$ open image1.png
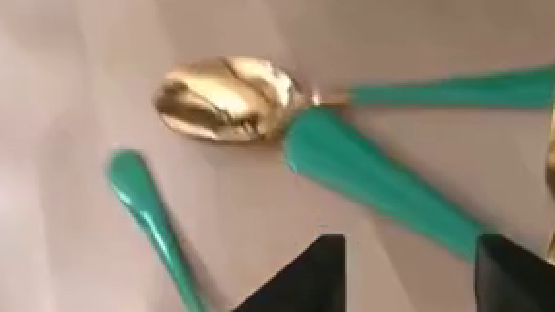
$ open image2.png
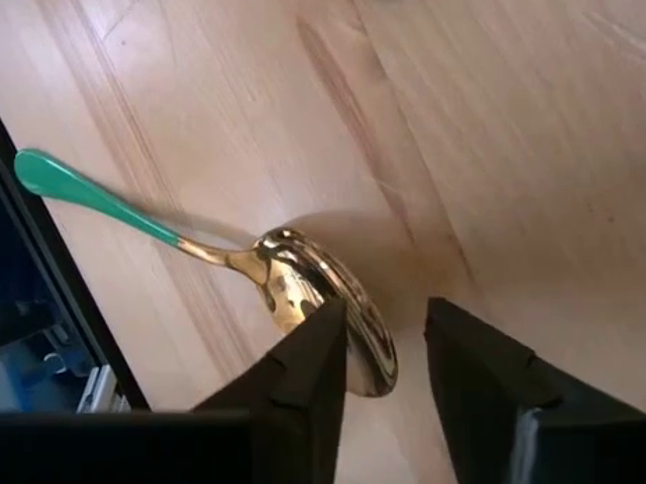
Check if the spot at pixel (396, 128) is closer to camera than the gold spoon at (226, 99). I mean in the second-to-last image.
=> Yep.
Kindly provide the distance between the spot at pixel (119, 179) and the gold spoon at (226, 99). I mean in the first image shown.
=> 2.7 in.
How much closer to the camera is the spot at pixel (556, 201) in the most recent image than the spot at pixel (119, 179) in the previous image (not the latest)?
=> 6.7 in.
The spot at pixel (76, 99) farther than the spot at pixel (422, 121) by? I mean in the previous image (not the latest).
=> 4.9 in.
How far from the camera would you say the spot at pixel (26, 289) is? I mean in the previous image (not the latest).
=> 11.2 in.
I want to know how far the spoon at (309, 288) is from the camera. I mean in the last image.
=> 4.9 in.
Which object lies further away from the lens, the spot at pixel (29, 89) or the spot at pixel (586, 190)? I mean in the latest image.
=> The spot at pixel (29, 89).
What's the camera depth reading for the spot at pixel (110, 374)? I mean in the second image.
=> 8.7 in.
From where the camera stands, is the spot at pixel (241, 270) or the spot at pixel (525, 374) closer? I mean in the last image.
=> The spot at pixel (525, 374).
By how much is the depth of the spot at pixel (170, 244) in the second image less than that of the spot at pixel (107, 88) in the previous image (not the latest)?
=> 5.0 in.
